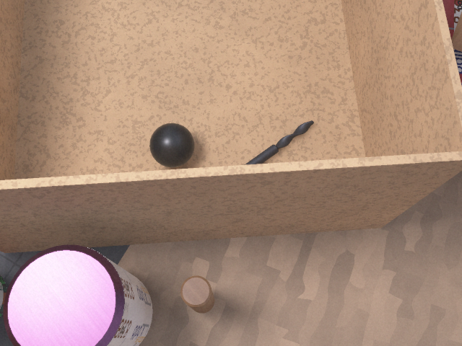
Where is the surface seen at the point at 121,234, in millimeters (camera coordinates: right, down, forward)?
(-78, 44, 373)

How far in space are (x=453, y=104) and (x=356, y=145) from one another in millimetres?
168

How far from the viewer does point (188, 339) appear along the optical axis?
393 mm

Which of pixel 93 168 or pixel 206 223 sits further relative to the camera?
pixel 93 168

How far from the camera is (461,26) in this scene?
14.43 inches

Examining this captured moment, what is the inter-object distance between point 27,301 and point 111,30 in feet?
0.896

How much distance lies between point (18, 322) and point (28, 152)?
7.53 inches

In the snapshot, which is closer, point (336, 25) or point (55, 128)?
point (55, 128)

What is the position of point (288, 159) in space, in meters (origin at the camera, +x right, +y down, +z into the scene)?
(0.048, -0.011, 0.433)

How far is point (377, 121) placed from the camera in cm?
39.7

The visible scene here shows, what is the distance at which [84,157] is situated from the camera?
43.3 cm

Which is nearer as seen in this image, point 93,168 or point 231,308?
point 231,308

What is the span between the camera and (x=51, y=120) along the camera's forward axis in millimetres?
442

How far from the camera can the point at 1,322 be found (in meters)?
0.395

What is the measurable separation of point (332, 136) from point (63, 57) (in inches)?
9.68

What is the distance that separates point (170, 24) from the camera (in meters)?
0.472

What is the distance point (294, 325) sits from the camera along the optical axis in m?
0.396
